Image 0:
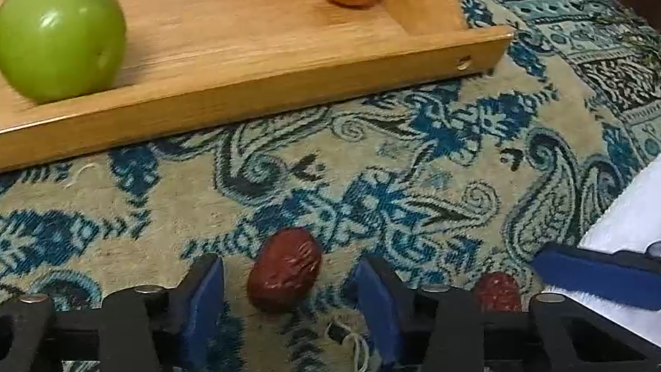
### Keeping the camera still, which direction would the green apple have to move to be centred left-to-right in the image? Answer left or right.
Right

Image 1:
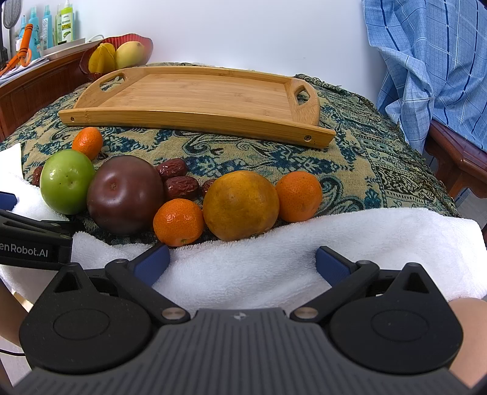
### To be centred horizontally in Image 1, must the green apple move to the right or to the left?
Right

